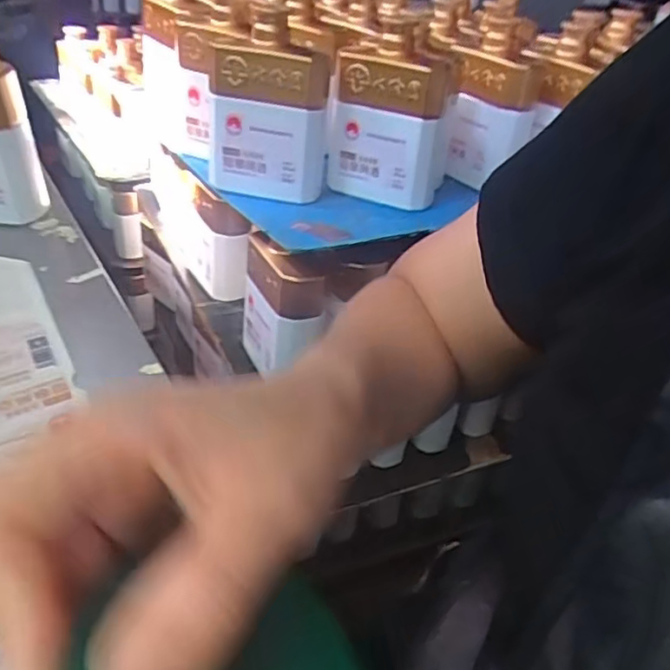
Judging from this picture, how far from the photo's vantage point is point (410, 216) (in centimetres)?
61.2

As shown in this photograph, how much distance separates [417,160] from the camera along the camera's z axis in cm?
58.8

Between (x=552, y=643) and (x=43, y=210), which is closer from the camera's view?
(x=552, y=643)

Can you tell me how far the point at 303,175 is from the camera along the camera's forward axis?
602 mm

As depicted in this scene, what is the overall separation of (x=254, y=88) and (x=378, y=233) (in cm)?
17.0

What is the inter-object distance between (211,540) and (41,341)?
0.38 m

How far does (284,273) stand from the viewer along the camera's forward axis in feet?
1.87

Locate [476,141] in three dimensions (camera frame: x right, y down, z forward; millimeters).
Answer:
(150, -206, 669)

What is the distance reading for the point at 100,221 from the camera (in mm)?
1246

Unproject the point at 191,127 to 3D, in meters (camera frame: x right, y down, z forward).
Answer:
(-0.151, -0.219, 0.661)

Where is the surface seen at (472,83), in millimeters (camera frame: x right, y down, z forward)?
(142, -260, 651)

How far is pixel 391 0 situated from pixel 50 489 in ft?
2.74

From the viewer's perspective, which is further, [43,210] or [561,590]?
[43,210]

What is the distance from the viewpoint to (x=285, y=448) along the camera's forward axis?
16.9 cm

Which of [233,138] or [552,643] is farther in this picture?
[233,138]

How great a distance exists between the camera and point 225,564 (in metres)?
0.14

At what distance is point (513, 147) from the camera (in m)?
0.66

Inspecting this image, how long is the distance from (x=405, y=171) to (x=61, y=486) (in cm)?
51.9

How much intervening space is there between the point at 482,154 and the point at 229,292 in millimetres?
338

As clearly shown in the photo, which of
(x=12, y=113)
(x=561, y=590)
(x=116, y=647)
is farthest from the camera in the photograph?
(x=12, y=113)

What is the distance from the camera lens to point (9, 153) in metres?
0.56

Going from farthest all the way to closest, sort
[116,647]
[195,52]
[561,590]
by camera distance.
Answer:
1. [195,52]
2. [561,590]
3. [116,647]

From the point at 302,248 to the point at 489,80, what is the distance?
27.6cm
